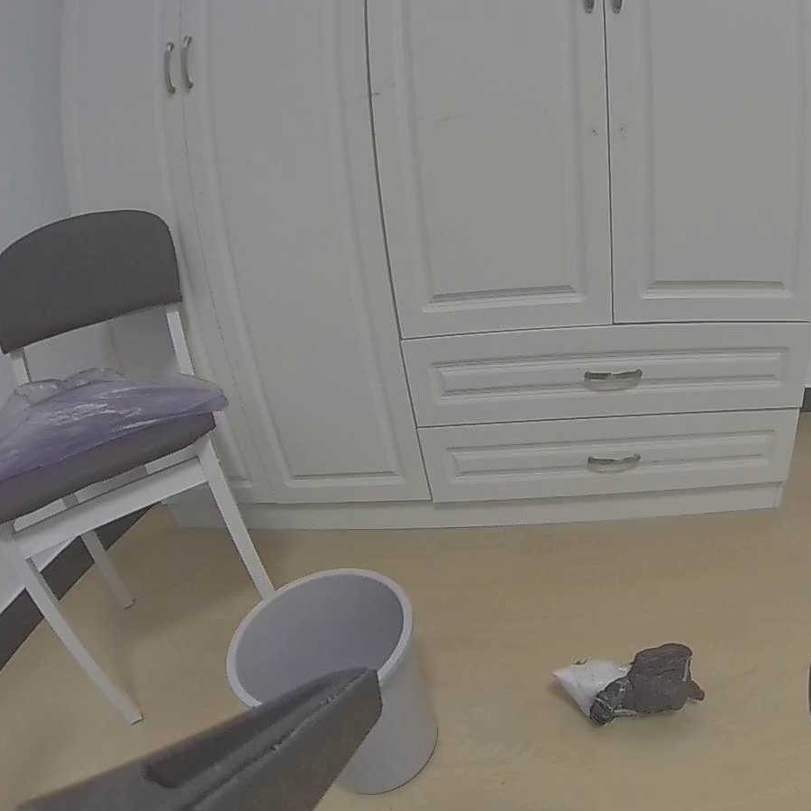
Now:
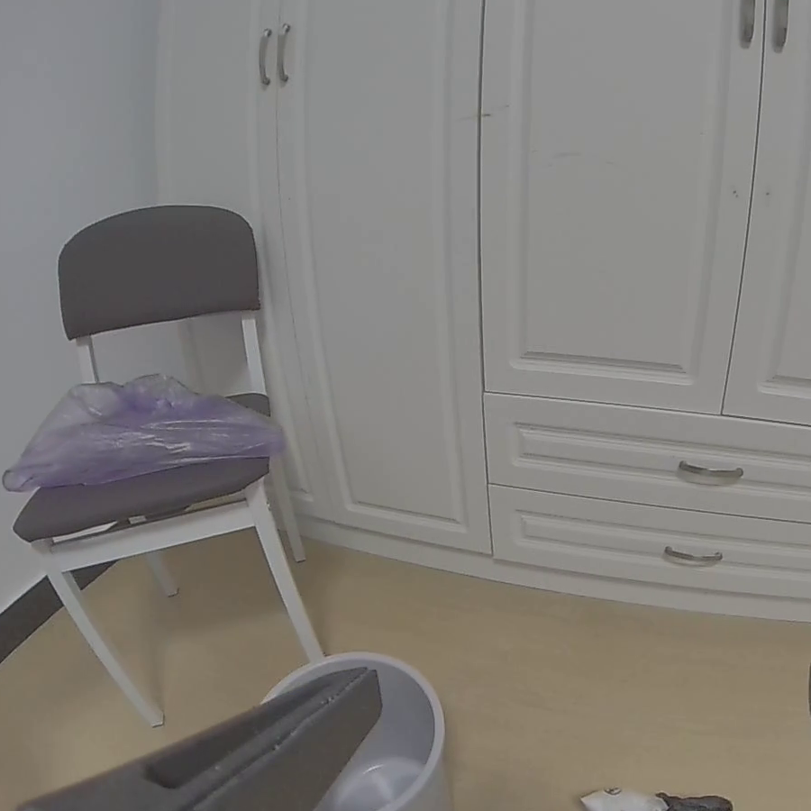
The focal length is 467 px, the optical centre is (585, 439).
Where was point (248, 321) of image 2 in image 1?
[172, 313]
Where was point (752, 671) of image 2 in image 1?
[689, 556]
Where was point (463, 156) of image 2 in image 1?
[359, 131]
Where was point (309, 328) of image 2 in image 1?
[231, 311]
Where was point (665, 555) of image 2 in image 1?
[589, 465]
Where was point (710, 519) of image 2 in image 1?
[622, 423]
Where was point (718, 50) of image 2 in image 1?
[567, 18]
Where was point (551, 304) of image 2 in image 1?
[451, 248]
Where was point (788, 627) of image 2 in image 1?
[714, 517]
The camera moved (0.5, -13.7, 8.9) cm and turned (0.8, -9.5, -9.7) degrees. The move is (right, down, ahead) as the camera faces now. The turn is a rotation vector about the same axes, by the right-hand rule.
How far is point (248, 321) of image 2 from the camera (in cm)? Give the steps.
Match in image 1: (172, 313)
Lens distortion: too large to triangulate
Depth: about 75.6 cm
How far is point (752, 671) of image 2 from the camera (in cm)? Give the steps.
Match in image 1: (689, 556)
Lens distortion: too large to triangulate
Depth: about 79.4 cm
